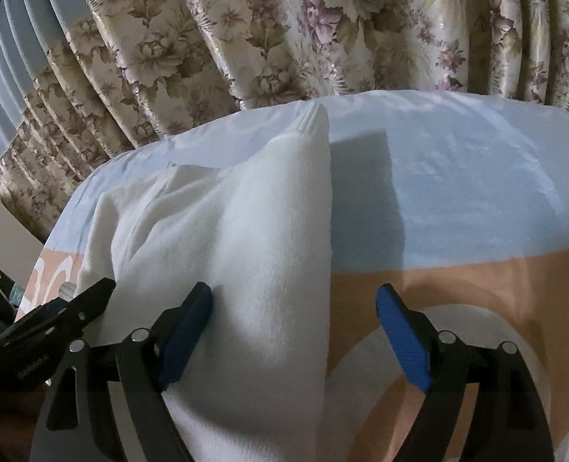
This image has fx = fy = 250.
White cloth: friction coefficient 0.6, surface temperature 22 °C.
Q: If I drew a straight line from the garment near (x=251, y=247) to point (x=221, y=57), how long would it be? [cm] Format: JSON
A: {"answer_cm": 46.9}
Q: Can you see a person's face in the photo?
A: No, there isn't one.
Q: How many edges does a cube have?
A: A cube has 12 edges.
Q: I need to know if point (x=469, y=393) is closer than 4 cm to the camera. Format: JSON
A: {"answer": false}
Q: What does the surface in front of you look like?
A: Blue and tan with pale curved shapes
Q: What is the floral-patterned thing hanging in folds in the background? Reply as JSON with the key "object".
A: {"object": "curtain"}
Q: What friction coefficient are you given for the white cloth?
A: The white cloth's friction coefficient is given as 0.6.
